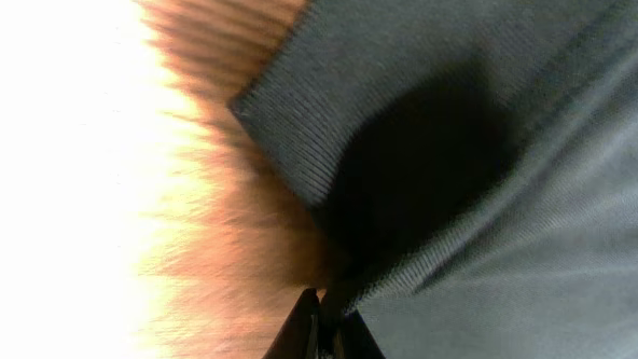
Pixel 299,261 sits 9.6 cm from the camera.
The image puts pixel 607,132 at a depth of 10.8 cm.
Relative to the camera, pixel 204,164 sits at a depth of 7.6 cm.
